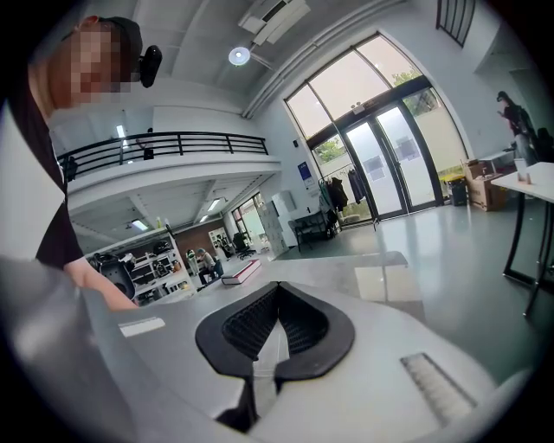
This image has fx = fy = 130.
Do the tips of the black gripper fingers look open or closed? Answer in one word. Closed
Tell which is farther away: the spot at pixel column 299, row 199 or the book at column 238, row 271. The spot at pixel column 299, row 199
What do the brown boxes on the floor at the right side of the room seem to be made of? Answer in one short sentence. They seem to be made of cardboard.
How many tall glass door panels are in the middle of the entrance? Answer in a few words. Two door panels
